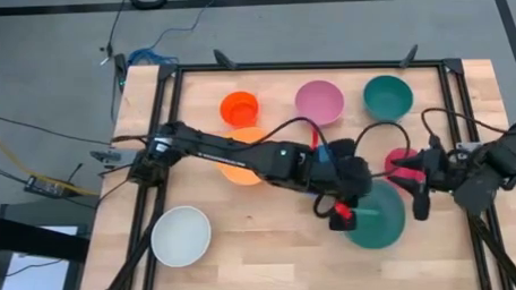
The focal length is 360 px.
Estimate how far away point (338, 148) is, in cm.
75.9
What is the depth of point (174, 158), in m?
0.67
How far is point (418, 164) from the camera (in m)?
0.80
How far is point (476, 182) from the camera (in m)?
0.64
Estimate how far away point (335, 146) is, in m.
0.77
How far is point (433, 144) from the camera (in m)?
0.78
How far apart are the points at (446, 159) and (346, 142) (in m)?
0.20
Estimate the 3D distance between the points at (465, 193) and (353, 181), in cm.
20.6
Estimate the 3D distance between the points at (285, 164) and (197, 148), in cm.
16.1
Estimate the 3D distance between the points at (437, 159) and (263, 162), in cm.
33.6
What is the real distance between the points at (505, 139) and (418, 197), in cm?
20.0
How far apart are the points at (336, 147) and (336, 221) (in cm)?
15.0
